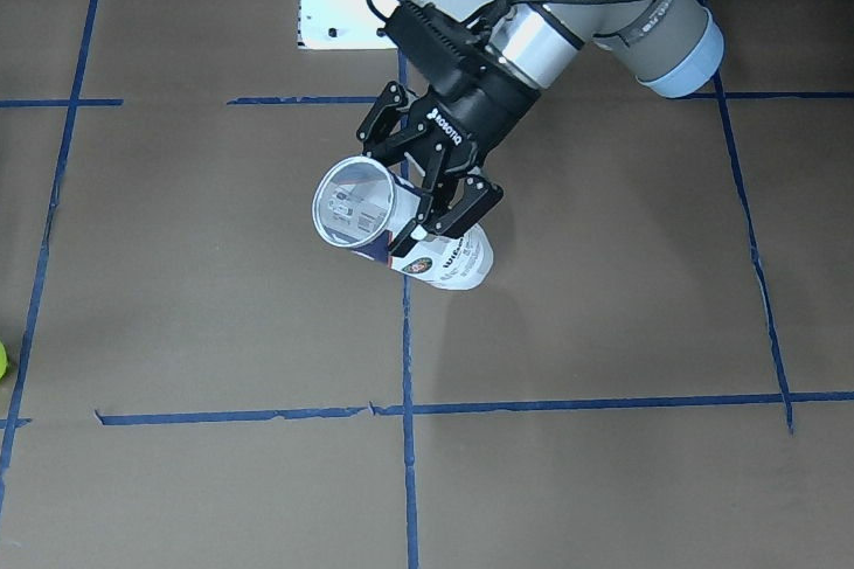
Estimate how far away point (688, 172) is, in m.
0.970
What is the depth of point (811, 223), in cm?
95.3
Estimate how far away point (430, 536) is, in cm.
78.1
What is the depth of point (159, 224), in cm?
91.1
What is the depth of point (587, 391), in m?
0.851
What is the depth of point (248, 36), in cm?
102.1
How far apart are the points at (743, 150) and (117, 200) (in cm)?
74.5
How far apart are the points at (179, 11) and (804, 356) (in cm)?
86.6
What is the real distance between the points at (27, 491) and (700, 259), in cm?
74.5
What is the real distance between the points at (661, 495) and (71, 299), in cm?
65.4
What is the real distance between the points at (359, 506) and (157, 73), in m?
0.597
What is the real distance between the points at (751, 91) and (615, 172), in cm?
22.4
